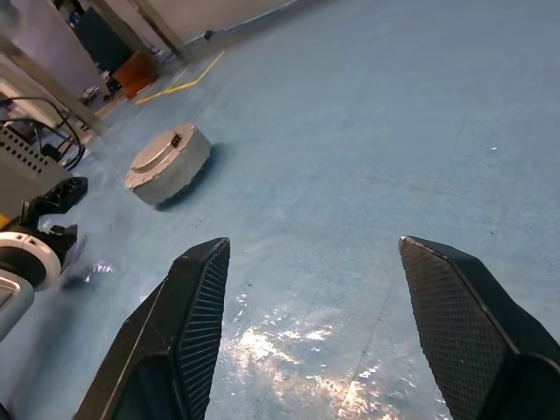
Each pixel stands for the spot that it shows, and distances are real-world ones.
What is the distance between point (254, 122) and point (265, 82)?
85 mm

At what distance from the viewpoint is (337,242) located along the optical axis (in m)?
0.21

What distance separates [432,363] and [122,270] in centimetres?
30.7

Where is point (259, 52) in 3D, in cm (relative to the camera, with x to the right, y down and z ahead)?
(-2.4, -23.3, 51.0)

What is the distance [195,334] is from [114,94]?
3.663ft

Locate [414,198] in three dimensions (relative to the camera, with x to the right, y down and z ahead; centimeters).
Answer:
(8.0, -0.7, 19.8)

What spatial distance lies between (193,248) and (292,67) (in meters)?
0.36

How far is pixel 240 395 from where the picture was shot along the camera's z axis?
17.6 centimetres

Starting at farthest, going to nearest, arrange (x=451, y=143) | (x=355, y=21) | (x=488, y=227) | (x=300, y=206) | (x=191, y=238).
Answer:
(x=355, y=21) > (x=191, y=238) > (x=300, y=206) > (x=451, y=143) > (x=488, y=227)

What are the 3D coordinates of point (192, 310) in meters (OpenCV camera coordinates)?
(-0.017, 0.020, 0.070)

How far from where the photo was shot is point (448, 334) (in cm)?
7.6

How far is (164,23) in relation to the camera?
31.11 inches

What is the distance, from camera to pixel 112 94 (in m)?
1.04

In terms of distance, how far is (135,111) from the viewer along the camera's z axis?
72.8cm

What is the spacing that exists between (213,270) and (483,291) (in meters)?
0.06

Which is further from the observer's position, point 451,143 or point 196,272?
point 451,143

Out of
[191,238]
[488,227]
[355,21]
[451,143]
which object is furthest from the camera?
[355,21]

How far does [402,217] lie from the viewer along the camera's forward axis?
0.19 metres

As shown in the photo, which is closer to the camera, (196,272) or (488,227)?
(196,272)

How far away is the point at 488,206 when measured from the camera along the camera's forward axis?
170 mm

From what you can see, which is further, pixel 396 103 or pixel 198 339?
pixel 396 103

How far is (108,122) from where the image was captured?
810mm
